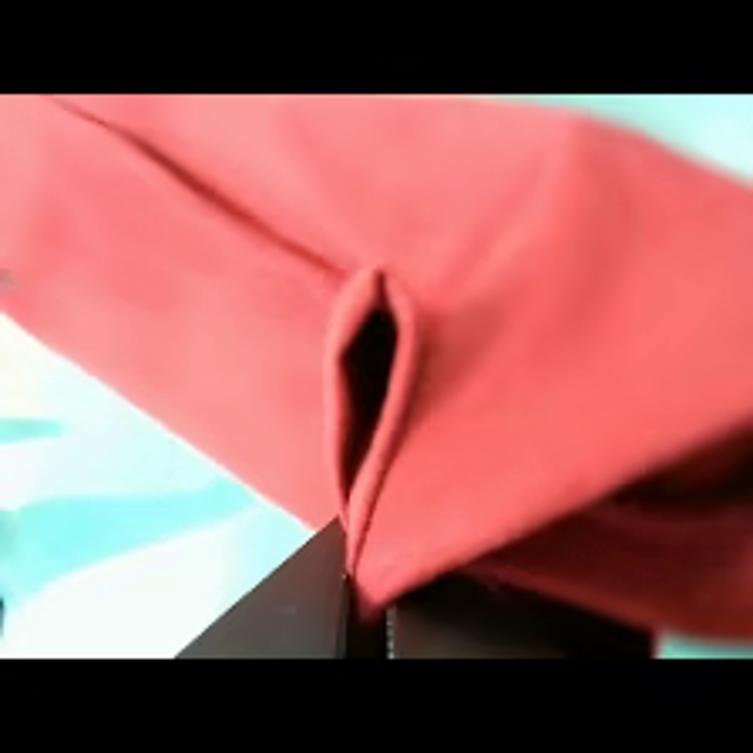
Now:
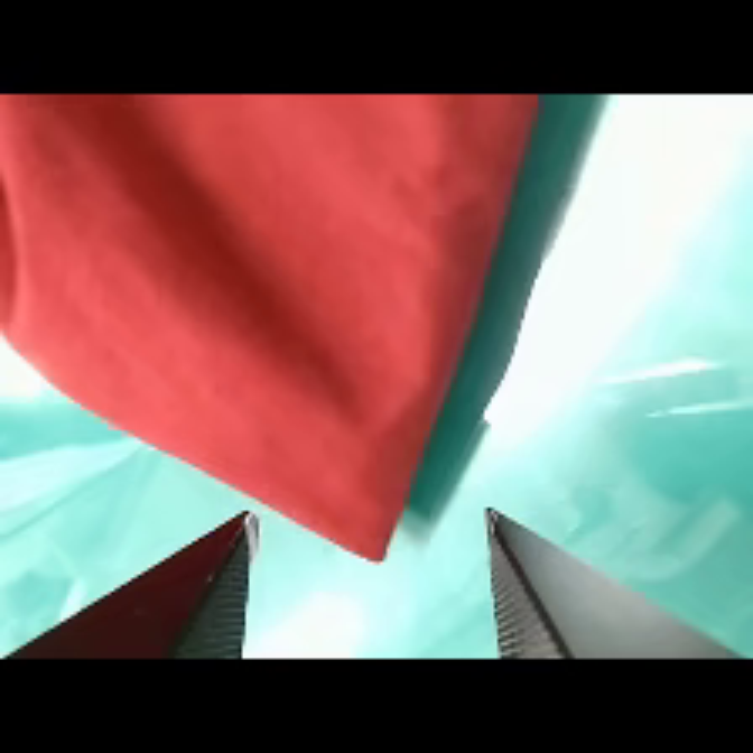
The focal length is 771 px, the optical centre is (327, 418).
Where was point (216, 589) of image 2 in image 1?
on the gripper
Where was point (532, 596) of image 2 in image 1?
on the gripper
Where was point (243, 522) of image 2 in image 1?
on the gripper
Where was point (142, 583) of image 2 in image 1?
on the gripper
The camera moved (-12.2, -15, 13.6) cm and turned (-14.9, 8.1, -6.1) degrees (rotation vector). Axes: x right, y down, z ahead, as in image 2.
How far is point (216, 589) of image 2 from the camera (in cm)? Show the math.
Match in image 1: it moves with the camera, so can't triangulate
Depth: about 13.4 cm
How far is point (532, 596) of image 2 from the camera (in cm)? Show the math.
Match in image 1: it moves with the camera, so can't triangulate
Depth: about 14.3 cm
